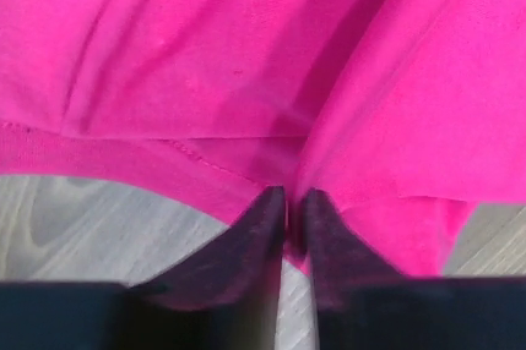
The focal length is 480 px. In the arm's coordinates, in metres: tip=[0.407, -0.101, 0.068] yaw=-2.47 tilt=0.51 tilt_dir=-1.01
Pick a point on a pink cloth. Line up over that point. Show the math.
Pink cloth: at (421, 32)
Going straight down, the gripper lands at: (292, 162)
Gap right in the picture ≈ 0.044 m
Gap up in the picture ≈ 0.046 m
Picture right, in the arm's axes = (cos(yaw), sin(yaw)) = (cos(-2.47), sin(-2.47)) = (-0.783, -0.622)
Picture up, in the arm's axes = (-sin(yaw), cos(yaw)) = (0.622, -0.783)
Move = gap right * picture right + gap up * picture up = 0.044 * (-0.783, -0.622) + 0.046 * (0.622, -0.783) = (-0.006, -0.063) m
New position = tip + move = (0.407, -0.101) + (-0.006, -0.063) = (0.401, -0.164) m
Length of the move = sqrt((-0.006)^2 + (-0.063)^2) = 0.063 m
Lined up to begin with (within 0.02 m)? 0.063 >= 0.02, so no
